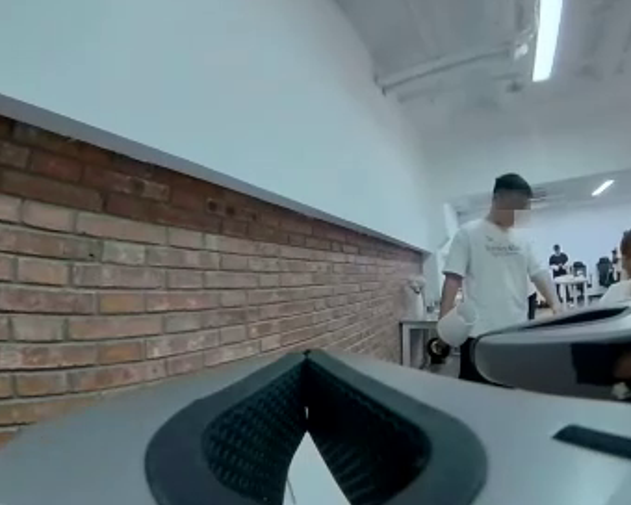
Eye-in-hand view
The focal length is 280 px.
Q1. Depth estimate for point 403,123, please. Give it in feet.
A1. 9.2 ft.

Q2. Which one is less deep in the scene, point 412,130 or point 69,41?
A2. Point 69,41.

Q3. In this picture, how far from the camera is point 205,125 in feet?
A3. 2.1 ft.

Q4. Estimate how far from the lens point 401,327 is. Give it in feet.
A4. 7.9 ft.

